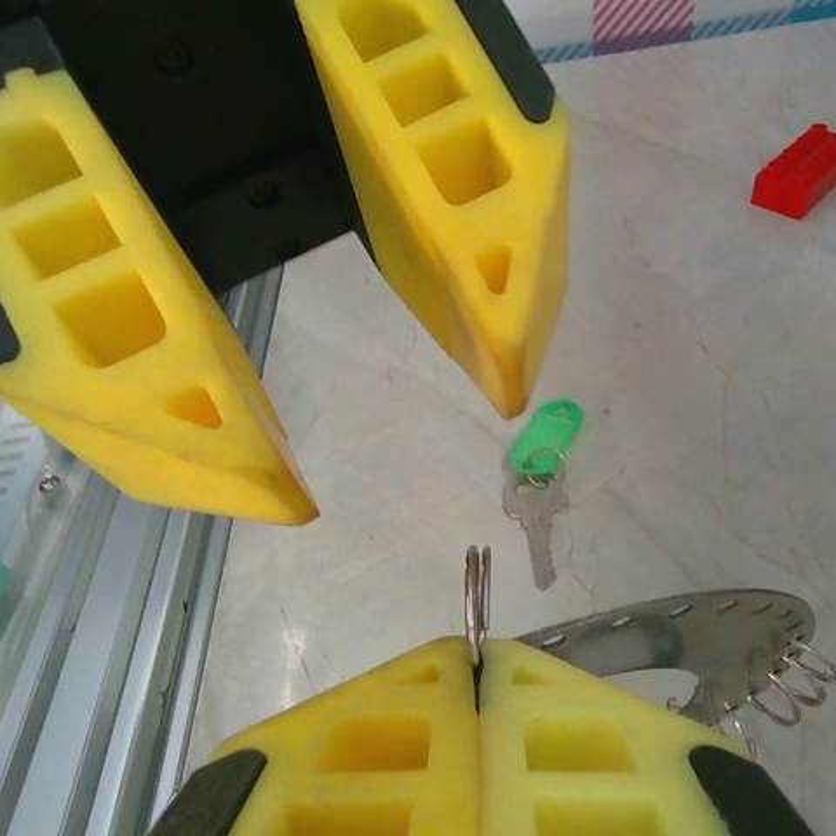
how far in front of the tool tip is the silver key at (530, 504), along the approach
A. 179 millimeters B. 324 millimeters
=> A.
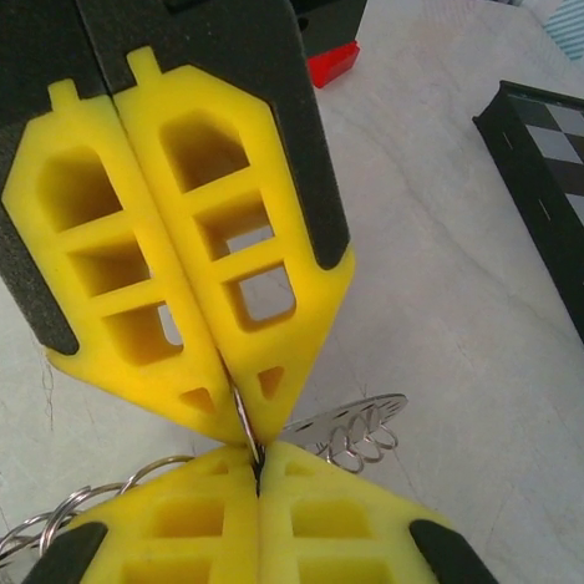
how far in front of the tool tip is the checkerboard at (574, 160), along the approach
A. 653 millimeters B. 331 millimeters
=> B.
